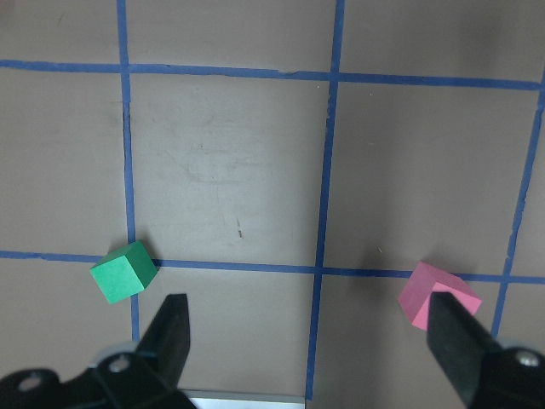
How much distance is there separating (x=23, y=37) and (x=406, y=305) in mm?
545

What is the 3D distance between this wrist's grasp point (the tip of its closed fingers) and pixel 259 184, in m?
0.333

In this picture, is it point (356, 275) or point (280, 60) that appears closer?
point (280, 60)

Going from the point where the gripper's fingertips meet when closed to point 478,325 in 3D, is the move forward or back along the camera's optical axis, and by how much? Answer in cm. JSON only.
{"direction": "back", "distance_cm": 4.2}

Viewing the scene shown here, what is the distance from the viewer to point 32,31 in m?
0.445

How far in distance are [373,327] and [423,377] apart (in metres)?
0.106

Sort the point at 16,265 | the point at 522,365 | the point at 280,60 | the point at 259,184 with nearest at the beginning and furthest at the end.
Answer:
the point at 522,365, the point at 280,60, the point at 259,184, the point at 16,265

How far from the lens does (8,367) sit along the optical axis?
55.8 cm

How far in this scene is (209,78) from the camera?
17.90 inches

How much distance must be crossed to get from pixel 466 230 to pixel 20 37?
570 mm

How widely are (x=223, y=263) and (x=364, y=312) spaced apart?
196mm

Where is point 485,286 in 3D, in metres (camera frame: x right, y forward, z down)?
(0.266, 0.512, 0.107)

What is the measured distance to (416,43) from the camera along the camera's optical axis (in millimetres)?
441

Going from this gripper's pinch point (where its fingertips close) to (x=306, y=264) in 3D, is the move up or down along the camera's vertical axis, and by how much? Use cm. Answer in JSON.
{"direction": "down", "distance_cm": 4.0}

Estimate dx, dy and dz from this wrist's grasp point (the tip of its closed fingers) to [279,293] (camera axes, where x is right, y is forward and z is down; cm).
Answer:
(-1.1, 36.1, 7.9)

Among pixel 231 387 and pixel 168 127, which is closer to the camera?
pixel 168 127

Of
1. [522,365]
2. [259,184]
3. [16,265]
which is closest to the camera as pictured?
[522,365]

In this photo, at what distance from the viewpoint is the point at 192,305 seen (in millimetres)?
527

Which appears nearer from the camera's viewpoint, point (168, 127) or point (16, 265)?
point (168, 127)

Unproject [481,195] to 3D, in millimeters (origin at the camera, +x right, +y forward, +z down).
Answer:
(245, 483, -9)

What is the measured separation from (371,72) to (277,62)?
107 millimetres

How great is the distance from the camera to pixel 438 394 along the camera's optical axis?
0.555 metres

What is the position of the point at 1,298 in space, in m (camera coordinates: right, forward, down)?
(-0.372, 0.530, 0.128)

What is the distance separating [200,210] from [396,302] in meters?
0.280

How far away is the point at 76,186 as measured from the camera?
1.605 ft

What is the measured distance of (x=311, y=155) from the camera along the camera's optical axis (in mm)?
474

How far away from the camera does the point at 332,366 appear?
1.795 ft
